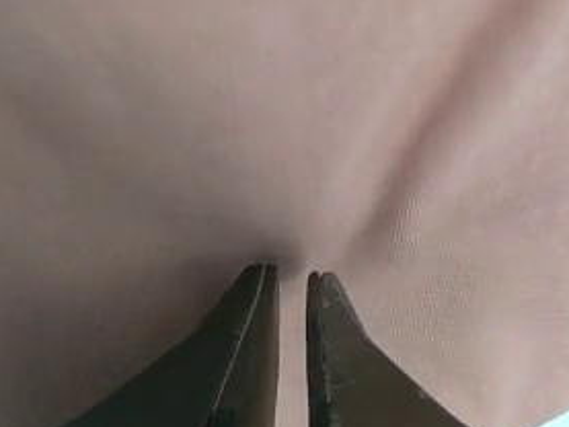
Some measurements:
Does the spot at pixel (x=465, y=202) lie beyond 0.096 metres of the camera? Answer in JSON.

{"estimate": true}

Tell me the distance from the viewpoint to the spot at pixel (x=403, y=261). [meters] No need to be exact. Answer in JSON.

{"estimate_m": 0.18}

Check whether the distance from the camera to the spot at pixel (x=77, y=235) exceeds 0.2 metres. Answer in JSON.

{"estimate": false}

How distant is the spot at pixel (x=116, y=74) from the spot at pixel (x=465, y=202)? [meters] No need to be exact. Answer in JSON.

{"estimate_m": 0.09}

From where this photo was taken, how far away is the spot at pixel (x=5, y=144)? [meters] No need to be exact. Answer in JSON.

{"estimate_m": 0.13}

